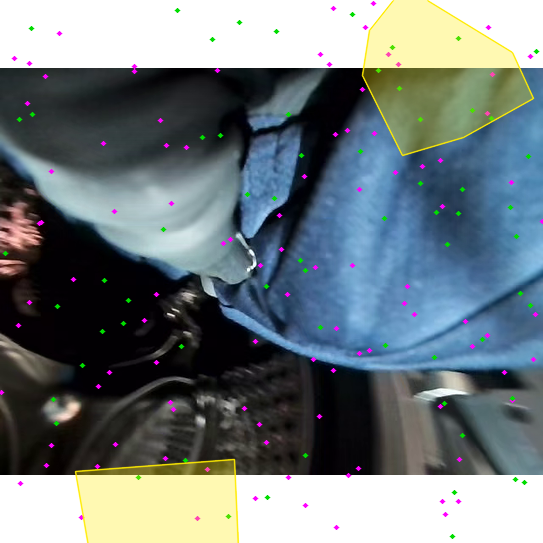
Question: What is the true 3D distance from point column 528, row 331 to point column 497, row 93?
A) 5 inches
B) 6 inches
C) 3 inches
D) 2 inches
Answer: D) 2 inches

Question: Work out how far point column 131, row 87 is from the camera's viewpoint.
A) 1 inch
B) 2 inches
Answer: B) 2 inches

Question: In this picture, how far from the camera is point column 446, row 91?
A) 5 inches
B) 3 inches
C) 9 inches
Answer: B) 3 inches

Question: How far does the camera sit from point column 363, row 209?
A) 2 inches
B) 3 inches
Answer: B) 3 inches

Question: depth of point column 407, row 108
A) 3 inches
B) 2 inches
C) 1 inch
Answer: A) 3 inches

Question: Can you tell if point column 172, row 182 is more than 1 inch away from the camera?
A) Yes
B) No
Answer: A) Yes

